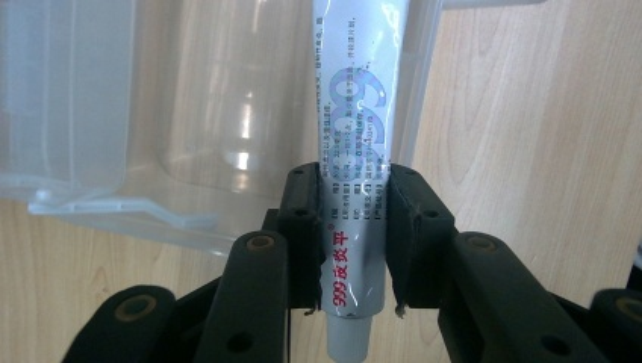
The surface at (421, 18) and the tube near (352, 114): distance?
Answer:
0.175 m.
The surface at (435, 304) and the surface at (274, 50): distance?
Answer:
0.209 m.
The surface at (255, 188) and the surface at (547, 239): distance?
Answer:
0.216 m.
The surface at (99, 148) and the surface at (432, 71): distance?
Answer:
0.266 m.
